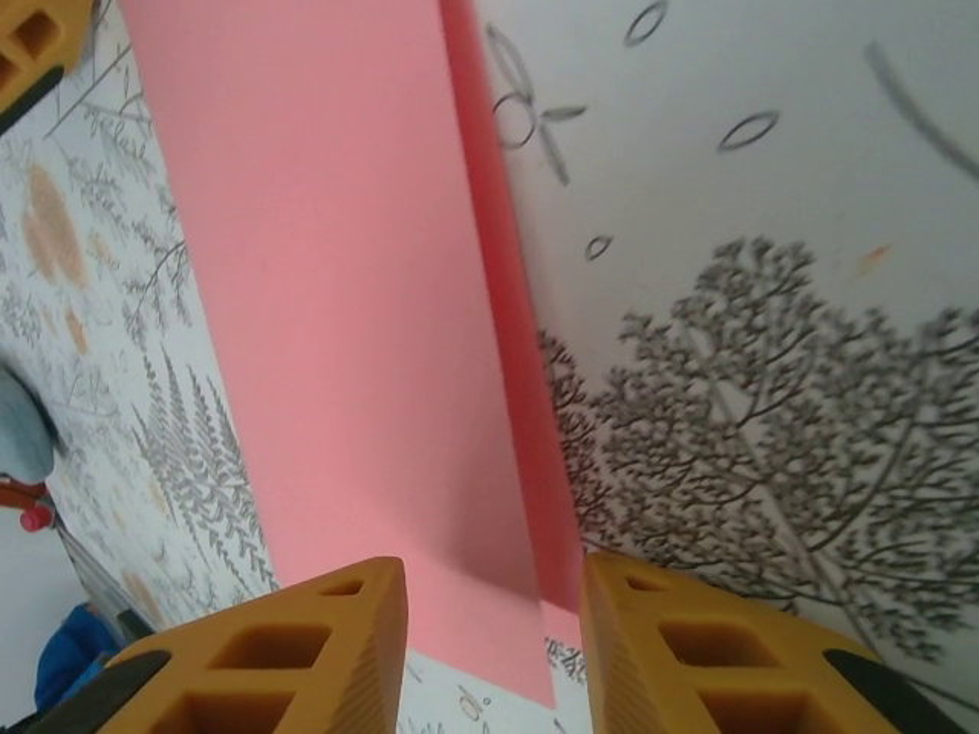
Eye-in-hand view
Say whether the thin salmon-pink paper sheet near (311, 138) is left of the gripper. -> Yes.
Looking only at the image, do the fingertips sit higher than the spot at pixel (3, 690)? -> Yes.
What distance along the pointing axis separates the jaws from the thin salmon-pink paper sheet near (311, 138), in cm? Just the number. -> 4.1
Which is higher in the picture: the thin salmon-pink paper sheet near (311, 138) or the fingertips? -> The thin salmon-pink paper sheet near (311, 138).
